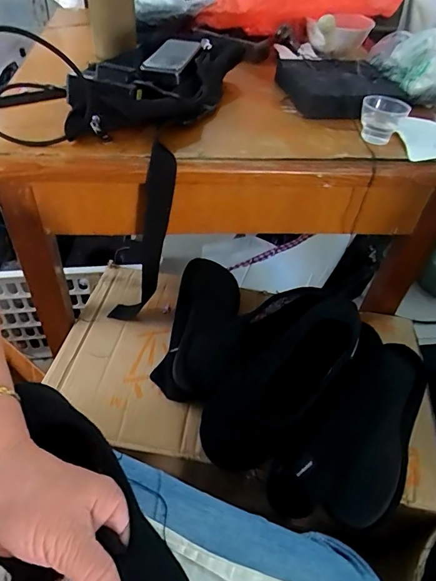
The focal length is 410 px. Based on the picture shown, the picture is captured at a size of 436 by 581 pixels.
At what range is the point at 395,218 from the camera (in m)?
0.560

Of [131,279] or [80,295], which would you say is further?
[80,295]

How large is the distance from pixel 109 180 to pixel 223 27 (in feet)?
1.436

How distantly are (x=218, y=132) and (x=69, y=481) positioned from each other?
0.408 meters

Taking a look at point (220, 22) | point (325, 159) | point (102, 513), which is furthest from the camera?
point (220, 22)

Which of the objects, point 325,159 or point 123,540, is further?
point 325,159

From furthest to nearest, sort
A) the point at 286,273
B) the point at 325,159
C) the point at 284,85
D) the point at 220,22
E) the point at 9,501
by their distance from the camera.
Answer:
1. the point at 286,273
2. the point at 220,22
3. the point at 284,85
4. the point at 325,159
5. the point at 9,501

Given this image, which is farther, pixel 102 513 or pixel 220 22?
pixel 220 22

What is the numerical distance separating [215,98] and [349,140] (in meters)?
0.179

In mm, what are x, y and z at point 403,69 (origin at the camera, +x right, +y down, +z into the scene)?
(263, -315, 582)

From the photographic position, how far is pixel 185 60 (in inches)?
20.47

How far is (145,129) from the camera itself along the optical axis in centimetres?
47.0

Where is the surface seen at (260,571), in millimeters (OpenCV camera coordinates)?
(30, 202, 295)

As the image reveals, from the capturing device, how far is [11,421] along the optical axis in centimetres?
26.5

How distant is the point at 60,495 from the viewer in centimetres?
24.2

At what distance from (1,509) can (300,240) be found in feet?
2.976

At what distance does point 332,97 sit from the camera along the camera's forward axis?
0.533 metres

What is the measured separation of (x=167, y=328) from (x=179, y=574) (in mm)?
383

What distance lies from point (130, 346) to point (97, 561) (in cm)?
39.3

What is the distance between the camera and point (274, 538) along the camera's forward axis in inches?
12.71

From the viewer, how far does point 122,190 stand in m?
0.475

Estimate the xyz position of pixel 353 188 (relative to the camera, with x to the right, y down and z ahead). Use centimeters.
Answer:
(16.6, -12.4, 50.1)

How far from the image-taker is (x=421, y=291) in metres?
1.161
